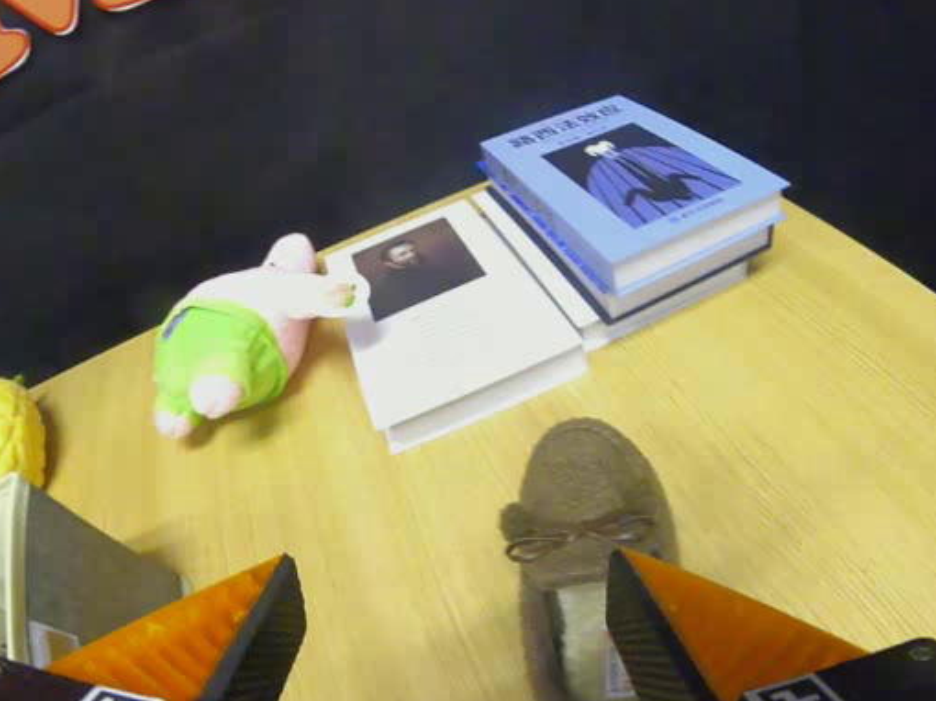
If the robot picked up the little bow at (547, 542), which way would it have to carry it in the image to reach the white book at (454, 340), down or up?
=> Up.
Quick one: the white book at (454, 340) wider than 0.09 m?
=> Yes.
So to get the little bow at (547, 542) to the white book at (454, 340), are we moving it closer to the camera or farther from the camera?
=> Farther.
